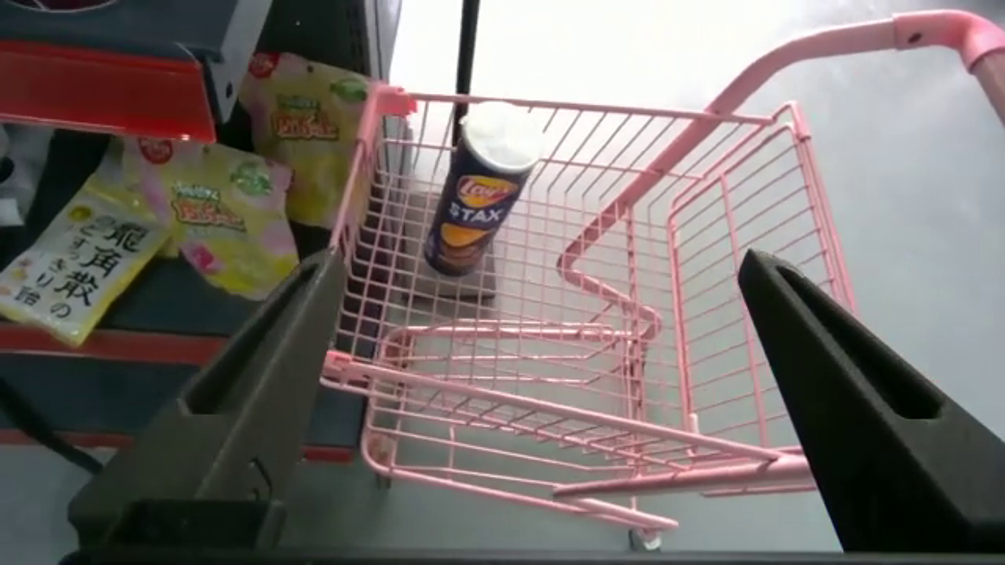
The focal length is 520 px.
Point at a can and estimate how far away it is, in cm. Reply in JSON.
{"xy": [497, 154], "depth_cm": 41.0}
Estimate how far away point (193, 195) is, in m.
0.513
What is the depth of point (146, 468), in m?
0.067
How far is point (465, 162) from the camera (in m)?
0.421
